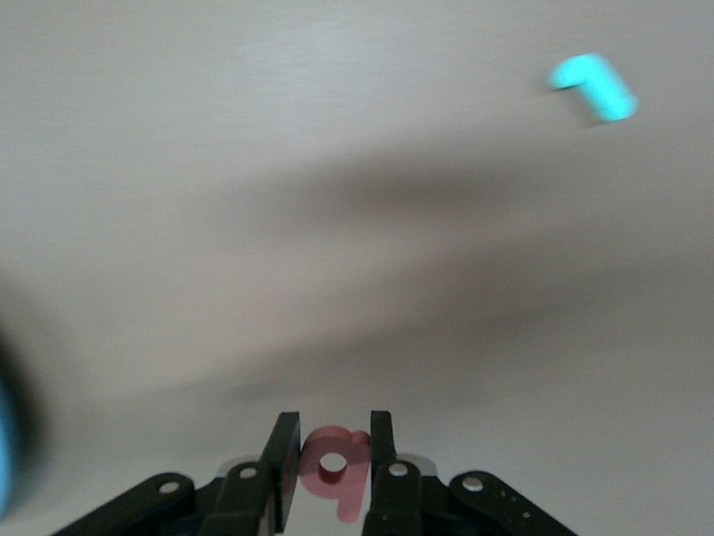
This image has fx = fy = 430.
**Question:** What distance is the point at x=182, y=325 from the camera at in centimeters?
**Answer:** 21.5 centimeters

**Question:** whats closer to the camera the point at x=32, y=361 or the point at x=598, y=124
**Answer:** The point at x=598, y=124

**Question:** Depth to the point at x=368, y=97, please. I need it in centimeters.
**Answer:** 17.9 centimeters

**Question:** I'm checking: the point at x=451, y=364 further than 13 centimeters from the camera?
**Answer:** Yes

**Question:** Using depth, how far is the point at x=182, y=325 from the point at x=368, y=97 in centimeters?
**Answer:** 14.0 centimeters

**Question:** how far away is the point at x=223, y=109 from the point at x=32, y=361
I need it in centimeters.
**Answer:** 16.8 centimeters

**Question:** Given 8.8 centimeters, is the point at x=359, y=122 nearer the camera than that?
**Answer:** No

